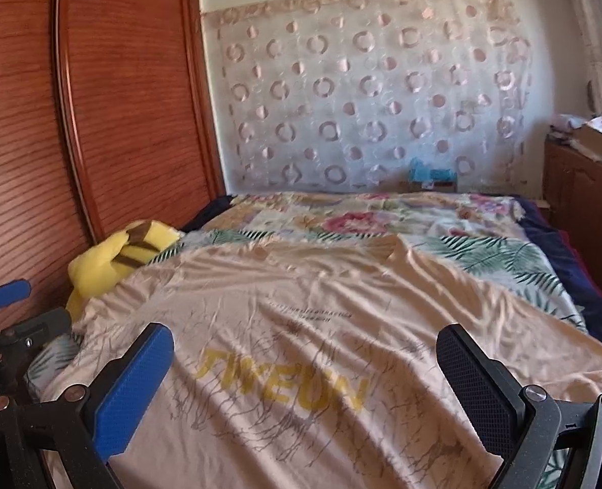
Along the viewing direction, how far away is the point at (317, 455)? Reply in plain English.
The z-distance from the camera to the point at (317, 455) is 0.20 metres.
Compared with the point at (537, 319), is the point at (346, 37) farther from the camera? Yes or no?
Yes
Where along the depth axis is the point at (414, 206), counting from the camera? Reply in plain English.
From where the picture was taken, the point at (414, 206) is about 1.28 metres away.
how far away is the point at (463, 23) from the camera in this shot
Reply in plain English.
The point at (463, 23) is at a depth of 1.42 metres.
